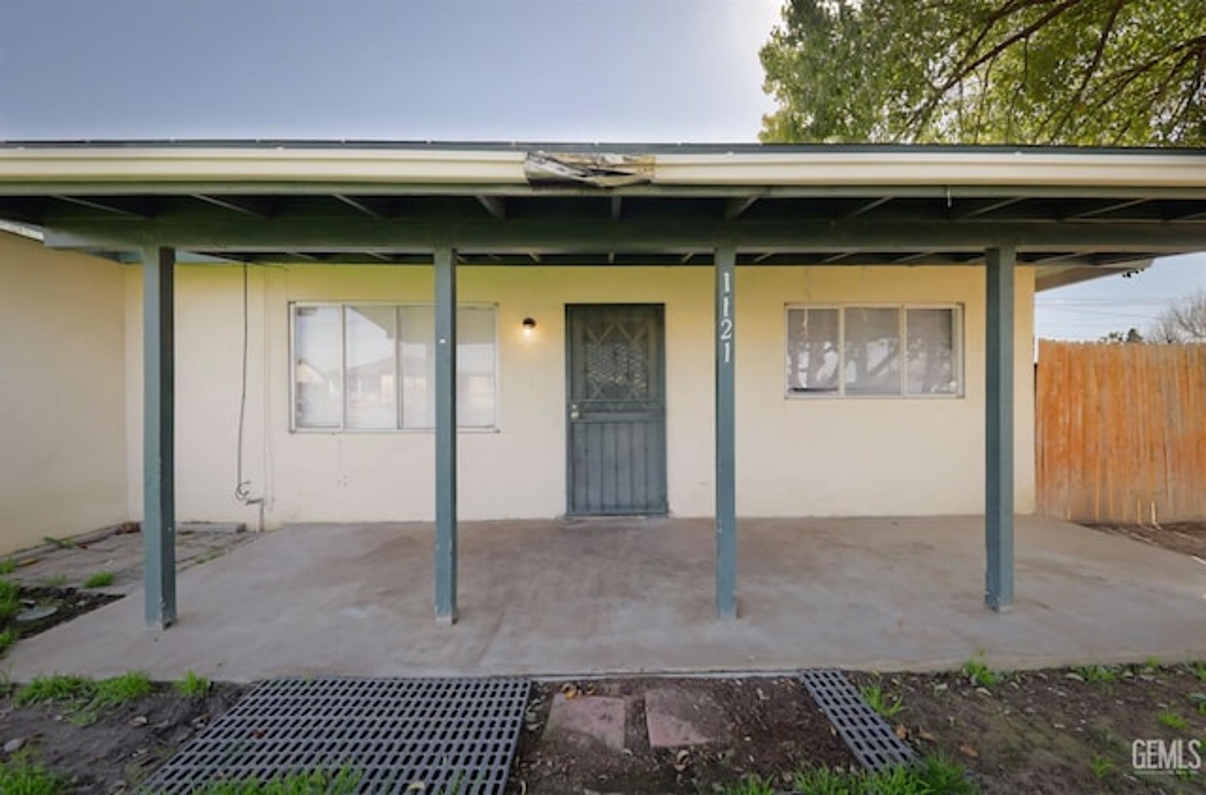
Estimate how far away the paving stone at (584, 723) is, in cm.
211.1
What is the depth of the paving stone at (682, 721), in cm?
209.2
